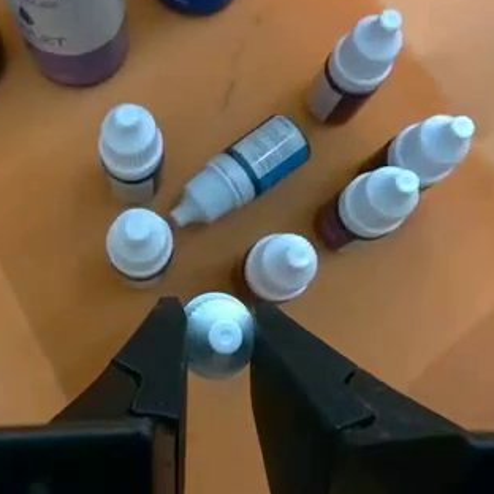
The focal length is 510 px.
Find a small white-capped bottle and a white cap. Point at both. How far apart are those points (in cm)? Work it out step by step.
Small white-capped bottle: pixel (133, 151), depth ≈ 13.3 cm
White cap: pixel (379, 198), depth ≈ 13.2 cm
Offset across the image ≈ 6.4 cm
Depth offset = 13.3 − 13.2 = 0.1 cm
Total distance = √(offset across the image² + depth offset²) = √(6.4² + 0.1²) = 6.4 cm
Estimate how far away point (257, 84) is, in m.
0.182
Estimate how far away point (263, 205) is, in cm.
17.4
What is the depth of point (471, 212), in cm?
17.8
